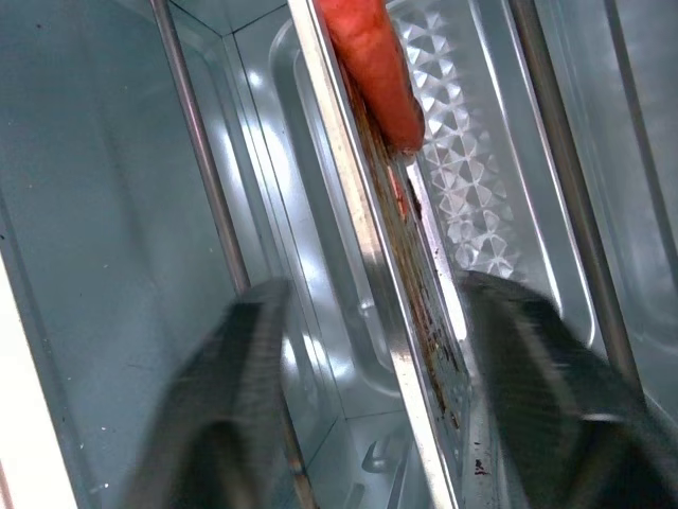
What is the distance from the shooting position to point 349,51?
0.11 m

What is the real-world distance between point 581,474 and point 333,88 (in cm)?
8.9

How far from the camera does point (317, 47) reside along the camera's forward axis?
99 mm

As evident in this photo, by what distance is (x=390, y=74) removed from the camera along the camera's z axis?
0.396 feet

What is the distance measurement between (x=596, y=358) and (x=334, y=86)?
0.08 m

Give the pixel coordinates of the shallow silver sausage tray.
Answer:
[424, 317]

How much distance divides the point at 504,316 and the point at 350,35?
0.08 metres

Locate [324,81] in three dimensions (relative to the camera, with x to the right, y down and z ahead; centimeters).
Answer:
(-0.2, -4.1, 9.8)

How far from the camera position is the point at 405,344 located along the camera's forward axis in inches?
3.80

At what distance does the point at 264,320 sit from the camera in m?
0.08

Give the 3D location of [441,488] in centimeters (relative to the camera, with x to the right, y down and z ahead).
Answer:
(2.5, 5.4, 9.6)

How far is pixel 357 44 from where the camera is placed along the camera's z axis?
10.7 centimetres

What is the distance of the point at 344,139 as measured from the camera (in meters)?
0.10

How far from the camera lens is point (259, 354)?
0.243 ft
